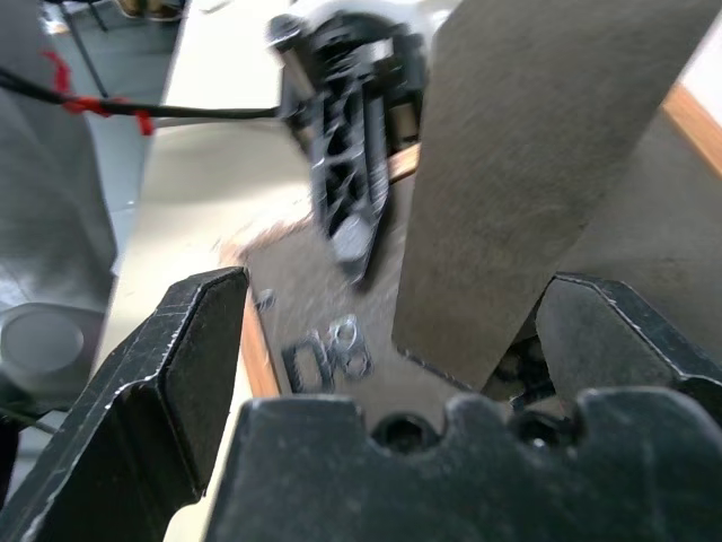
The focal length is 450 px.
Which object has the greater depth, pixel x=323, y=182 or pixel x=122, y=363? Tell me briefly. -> Pixel x=323, y=182 is further away.
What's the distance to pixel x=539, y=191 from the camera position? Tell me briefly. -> It's roughly 8.7 cm from the lens.
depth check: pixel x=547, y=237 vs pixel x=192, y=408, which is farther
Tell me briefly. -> I think pixel x=547, y=237.
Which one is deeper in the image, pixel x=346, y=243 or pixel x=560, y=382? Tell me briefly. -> Pixel x=346, y=243 is the more distant one.
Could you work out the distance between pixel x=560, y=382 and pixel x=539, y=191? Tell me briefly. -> I'd say 3.9 cm.
